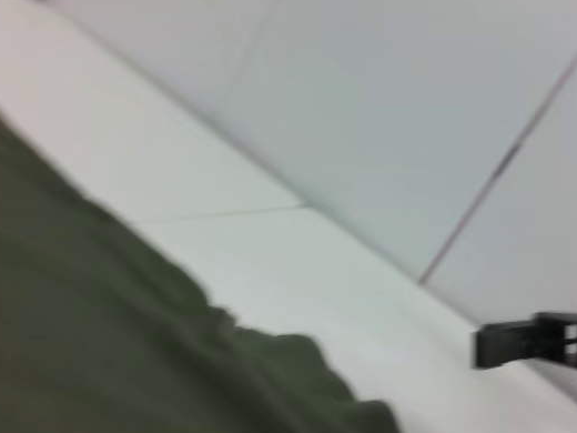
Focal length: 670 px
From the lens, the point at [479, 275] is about 813 mm away.
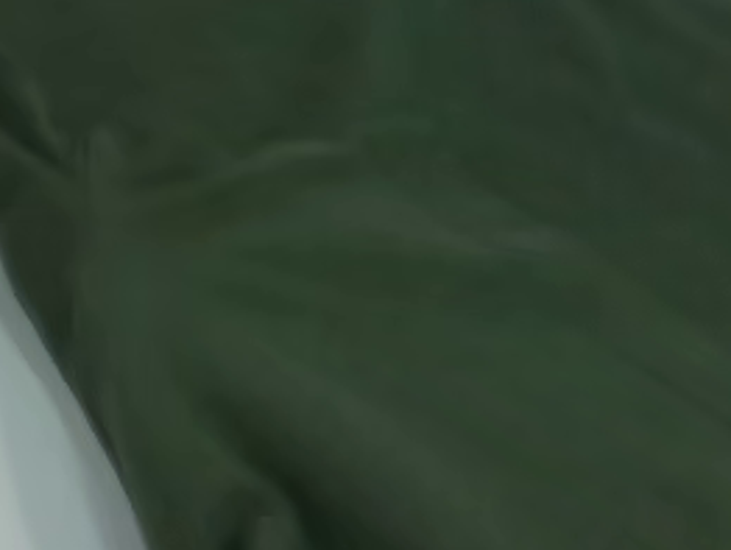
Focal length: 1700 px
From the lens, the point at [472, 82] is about 444 mm away.
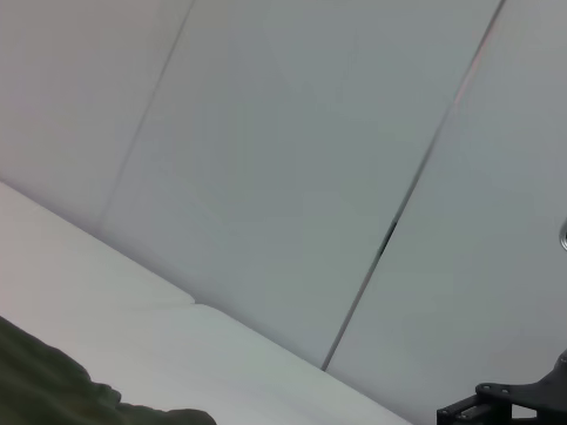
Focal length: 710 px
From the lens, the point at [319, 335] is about 876 mm away.
